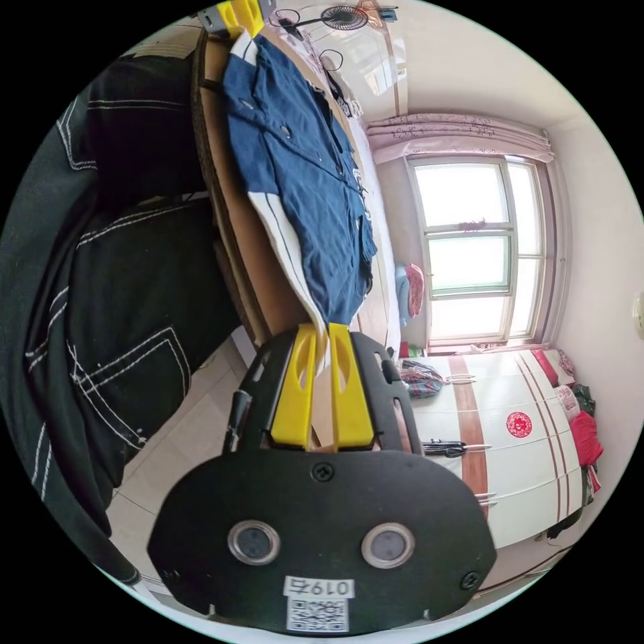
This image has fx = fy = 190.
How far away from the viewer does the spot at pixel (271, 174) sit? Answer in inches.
Approx. 8.3 inches.
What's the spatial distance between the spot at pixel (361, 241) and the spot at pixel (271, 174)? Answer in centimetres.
Approx. 50.2 centimetres.
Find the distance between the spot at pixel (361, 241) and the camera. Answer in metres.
Approx. 0.653 metres.
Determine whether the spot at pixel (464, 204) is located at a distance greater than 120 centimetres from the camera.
Yes.
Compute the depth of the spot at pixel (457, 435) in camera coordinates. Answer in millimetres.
Approx. 1915 millimetres.
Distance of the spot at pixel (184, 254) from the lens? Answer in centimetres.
Approx. 16.4 centimetres.
